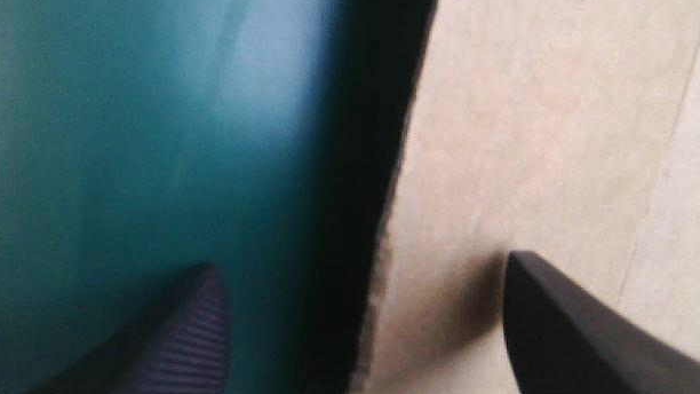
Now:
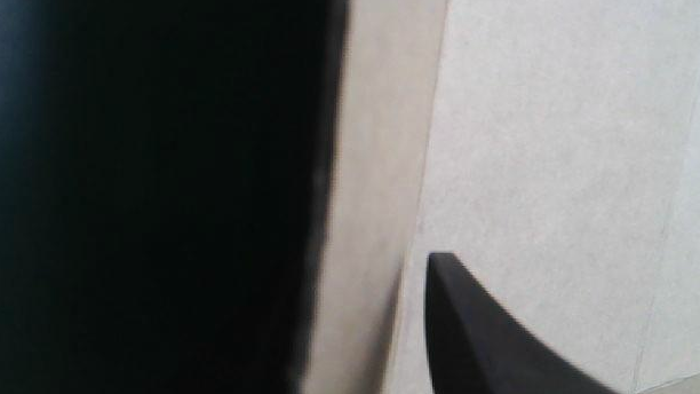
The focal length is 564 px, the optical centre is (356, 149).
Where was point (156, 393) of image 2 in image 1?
on the gripper
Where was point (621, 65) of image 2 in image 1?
out of view
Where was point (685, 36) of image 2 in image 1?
out of view
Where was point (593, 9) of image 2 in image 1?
out of view
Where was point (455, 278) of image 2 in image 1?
on the gripper
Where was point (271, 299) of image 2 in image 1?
on the gripper
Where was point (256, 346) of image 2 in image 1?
on the gripper
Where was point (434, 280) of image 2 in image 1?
on the gripper
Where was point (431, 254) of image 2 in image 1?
on the gripper
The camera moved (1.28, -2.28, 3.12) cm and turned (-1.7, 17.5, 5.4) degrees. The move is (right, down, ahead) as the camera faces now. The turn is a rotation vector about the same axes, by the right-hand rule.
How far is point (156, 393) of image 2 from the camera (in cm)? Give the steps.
In image 1: it moves with the camera, so can't triangulate
Depth by eye ≈ 7.1 cm
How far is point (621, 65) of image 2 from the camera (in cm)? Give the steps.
In image 1: out of view, so can't triangulate
Depth by eye ≈ 20.9 cm
